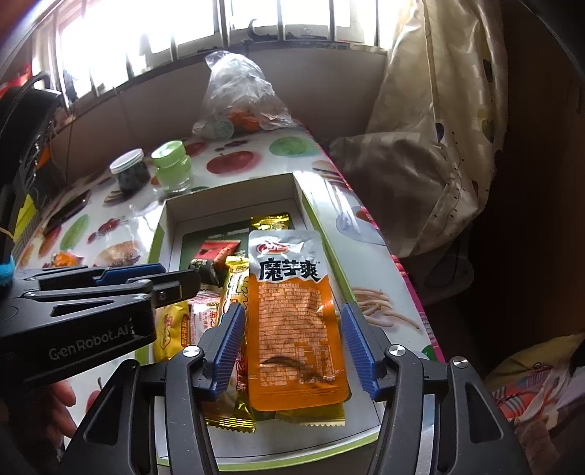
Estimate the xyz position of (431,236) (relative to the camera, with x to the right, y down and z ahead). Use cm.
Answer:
(30.6, -2.6, 42.4)

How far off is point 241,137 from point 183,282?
39.9cm

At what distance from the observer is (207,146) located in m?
0.417

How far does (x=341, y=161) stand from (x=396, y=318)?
0.497 m

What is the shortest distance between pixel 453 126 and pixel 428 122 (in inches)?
4.21

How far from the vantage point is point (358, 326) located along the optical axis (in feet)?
0.308

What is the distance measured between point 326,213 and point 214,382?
204 mm

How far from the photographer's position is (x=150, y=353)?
12.5 centimetres

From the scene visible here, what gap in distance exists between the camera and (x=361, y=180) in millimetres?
523

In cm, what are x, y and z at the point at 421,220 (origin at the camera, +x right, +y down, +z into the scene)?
(29.3, -6.3, 44.6)

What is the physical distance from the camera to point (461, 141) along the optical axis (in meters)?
0.334

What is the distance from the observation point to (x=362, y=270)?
0.187m

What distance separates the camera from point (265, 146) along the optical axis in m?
0.375

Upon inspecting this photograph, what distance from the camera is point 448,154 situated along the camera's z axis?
1.200 ft

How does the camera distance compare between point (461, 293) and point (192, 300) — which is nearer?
point (192, 300)

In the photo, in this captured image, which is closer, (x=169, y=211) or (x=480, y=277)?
(x=169, y=211)

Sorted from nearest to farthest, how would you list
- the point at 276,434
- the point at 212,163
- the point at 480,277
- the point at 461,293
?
the point at 276,434, the point at 212,163, the point at 480,277, the point at 461,293

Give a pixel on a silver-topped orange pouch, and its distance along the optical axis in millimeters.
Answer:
(296,321), 121 millimeters
